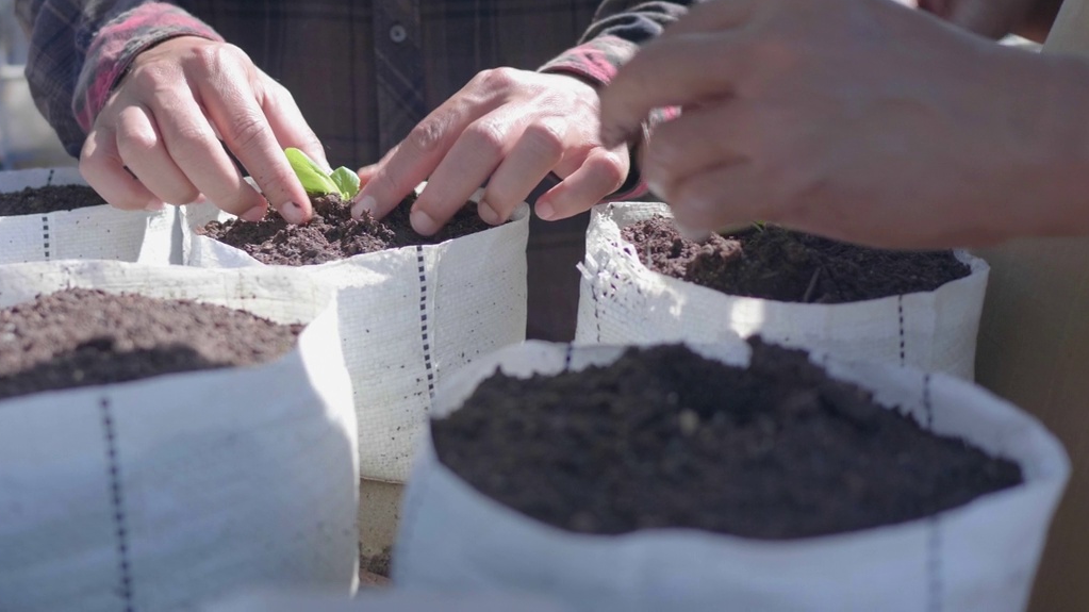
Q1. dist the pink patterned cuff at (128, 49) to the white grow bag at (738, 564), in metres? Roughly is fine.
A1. 0.53 metres.

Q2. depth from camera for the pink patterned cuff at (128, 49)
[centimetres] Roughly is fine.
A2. 88 centimetres.

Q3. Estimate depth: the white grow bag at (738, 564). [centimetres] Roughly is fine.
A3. 49 centimetres.

